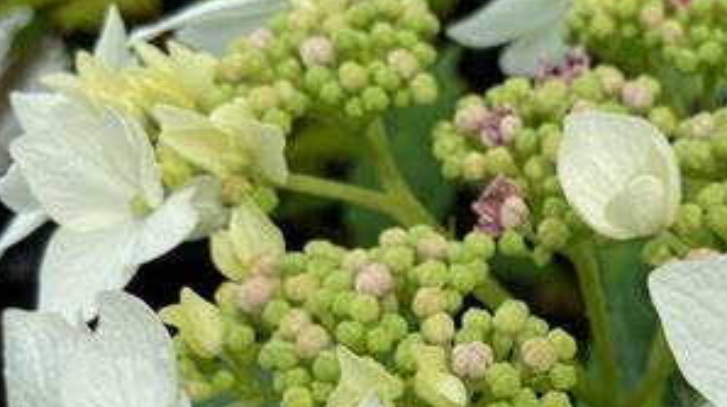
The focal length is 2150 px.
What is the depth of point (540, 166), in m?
0.190
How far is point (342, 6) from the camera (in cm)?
21.2
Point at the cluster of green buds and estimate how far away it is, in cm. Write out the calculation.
Pixel: (379, 337)
Edges: (164, 313), (574, 366)
Apparent span = sqrt((574 - 164)^2 + (366 - 313)^2) = 413 px
Physical span: about 3.5 cm
Distance from the camera = focal length * physical span / apparent span = 2150 * 3.5 / 413 = 18.2 cm
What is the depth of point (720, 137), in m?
0.188
